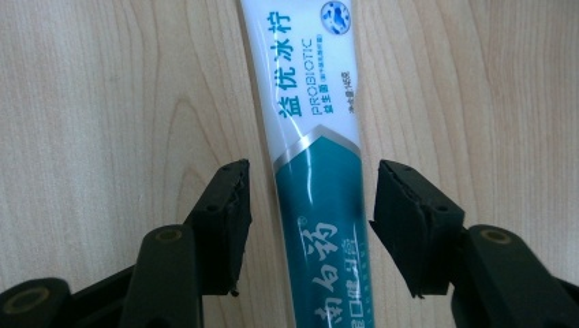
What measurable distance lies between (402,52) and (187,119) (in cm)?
9.3

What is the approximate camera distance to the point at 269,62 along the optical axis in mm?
104

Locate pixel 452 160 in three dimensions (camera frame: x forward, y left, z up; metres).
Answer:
(0.130, -0.072, 0.001)

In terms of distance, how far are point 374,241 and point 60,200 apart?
0.430 feet

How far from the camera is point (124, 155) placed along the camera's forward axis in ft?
0.39

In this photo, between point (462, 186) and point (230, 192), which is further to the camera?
point (462, 186)

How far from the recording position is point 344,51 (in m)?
0.11

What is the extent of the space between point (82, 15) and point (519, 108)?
185mm

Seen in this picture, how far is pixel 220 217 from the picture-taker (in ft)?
0.23

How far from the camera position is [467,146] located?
130 millimetres

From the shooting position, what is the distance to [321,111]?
10.6 cm

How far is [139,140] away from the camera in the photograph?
4.67 inches

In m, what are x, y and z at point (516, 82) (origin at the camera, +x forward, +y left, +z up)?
(0.130, -0.100, 0.036)

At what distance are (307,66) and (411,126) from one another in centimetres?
5.4

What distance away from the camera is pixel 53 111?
0.12m

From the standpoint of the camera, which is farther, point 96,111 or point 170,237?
point 96,111

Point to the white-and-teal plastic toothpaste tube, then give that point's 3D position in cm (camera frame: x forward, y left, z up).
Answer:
(317, 179), at (10.4, -1.0, -0.6)

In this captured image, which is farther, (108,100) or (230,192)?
(108,100)
